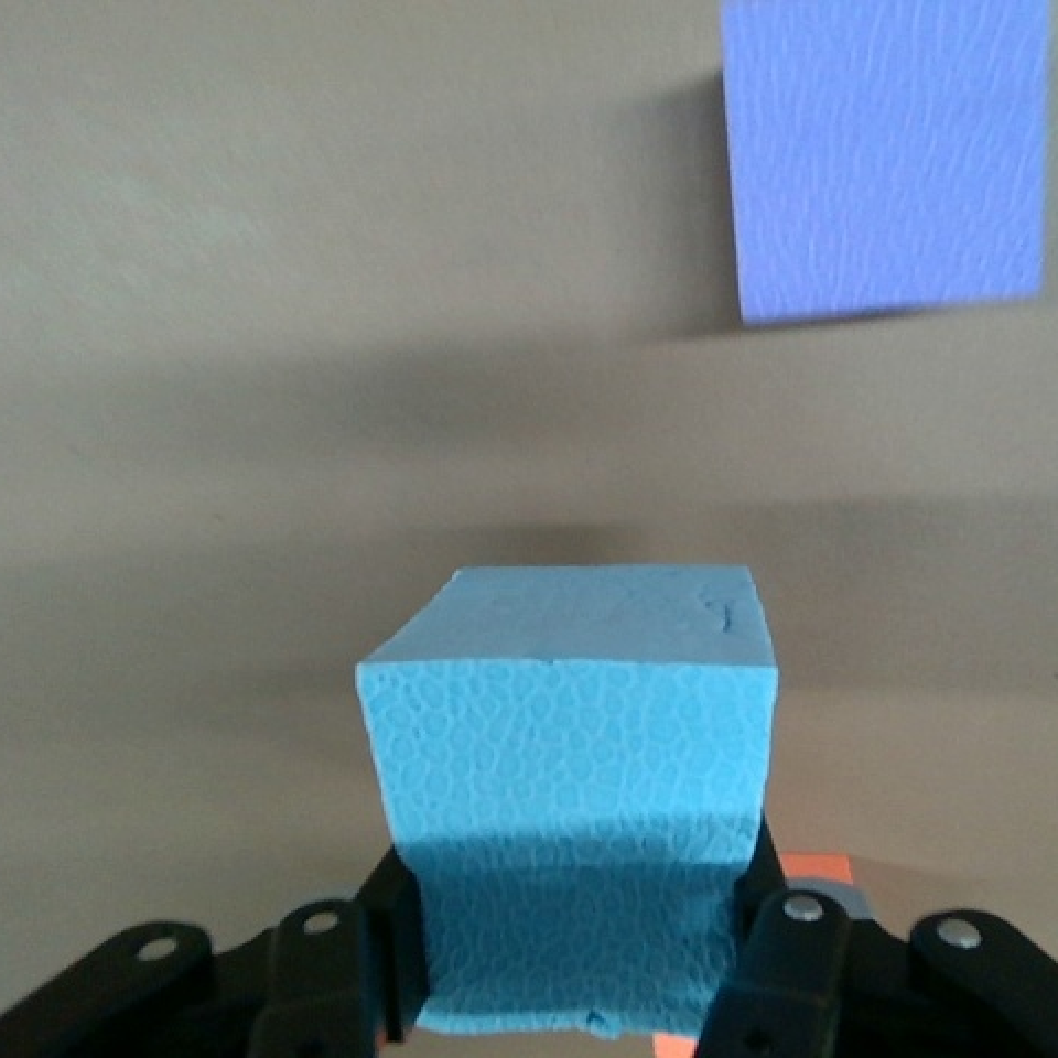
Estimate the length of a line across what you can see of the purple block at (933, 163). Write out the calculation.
True size ≈ 6.0 cm
Endpoints: (728, 163), (1045, 163)
Size in pixels = 1045 - 728 = 317 px
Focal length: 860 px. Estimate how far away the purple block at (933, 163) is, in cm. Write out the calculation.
Depth = focal length * true size / size in pixels = 860 * 6.0 / 317 = 16.3 cm
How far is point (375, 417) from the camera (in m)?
0.253
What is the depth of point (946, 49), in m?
0.157
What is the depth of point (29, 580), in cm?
28.1
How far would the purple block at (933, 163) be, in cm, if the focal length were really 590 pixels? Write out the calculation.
Depth = focal length * true size / size in pixels = 590 * 6.0 / 317 = 11.2 cm
